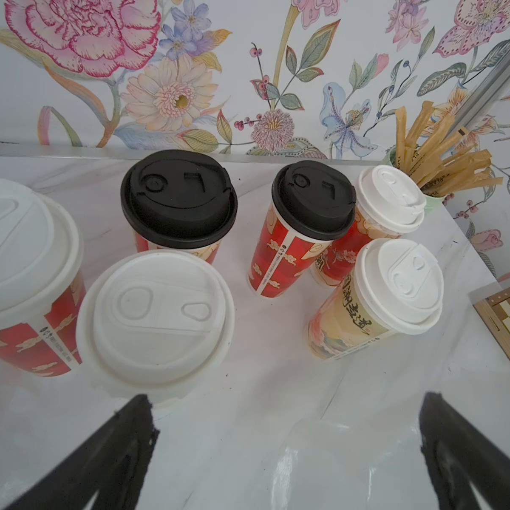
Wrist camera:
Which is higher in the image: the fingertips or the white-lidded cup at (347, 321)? The white-lidded cup at (347, 321) is higher in the image.
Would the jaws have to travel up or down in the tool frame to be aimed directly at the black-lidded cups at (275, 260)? Move the gripper down.
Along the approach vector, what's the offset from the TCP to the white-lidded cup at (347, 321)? Approximately 16.1 centimetres.
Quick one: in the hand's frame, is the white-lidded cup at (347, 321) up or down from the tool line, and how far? Move the gripper 10.1 centimetres down.
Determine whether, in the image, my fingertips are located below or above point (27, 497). The fingertips appear above point (27, 497) in the image.
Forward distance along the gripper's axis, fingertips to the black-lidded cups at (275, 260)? 21.4 centimetres in the pointing direction.
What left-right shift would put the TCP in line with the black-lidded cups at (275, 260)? Probably 1.3 centimetres left.
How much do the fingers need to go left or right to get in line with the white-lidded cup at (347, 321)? 6.0 centimetres right, approximately.
